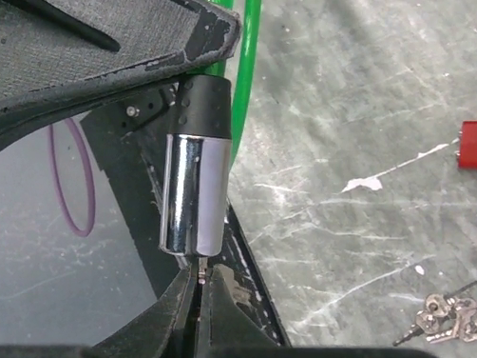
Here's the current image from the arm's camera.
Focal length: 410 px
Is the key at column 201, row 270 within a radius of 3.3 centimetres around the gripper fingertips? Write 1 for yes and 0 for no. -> 1
